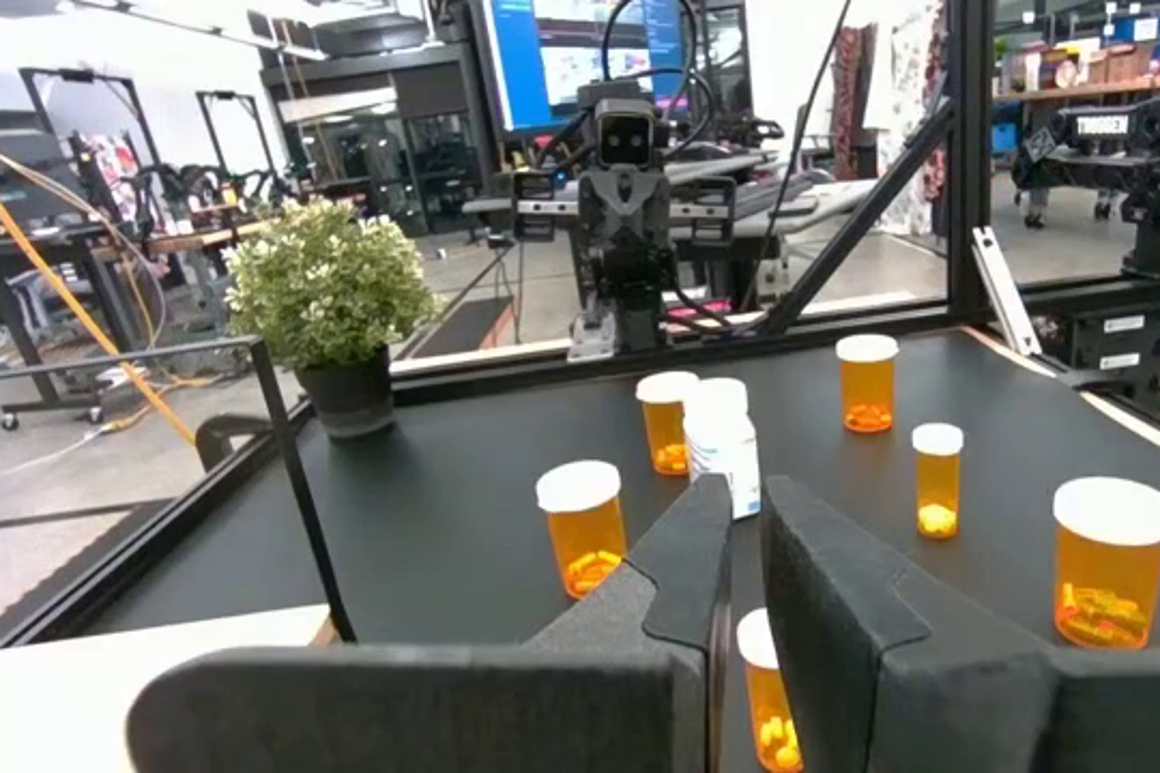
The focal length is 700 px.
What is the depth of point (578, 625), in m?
0.062
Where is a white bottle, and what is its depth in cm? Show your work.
Pixel: (718, 428)
Endpoints: (687, 453), (755, 444)
Apparent span = sqrt((755 - 687)^2 + (453 - 444)^2) = 69 px
Physical span ≈ 4.3 cm
Distance from the camera = focal length * physical span / apparent span = 700 * 4.3 / 69 = 43.6 cm
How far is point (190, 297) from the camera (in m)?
4.646
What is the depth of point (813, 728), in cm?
7.9
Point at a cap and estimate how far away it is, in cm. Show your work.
Pixel: (578, 484)
Endpoints: (538, 493), (619, 479)
Apparent span = sqrt((619 - 538)^2 + (493 - 479)^2) = 82 px
Physical span ≈ 4.4 cm
Distance from the camera = focal length * physical span / apparent span = 700 * 4.4 / 82 = 37.6 cm
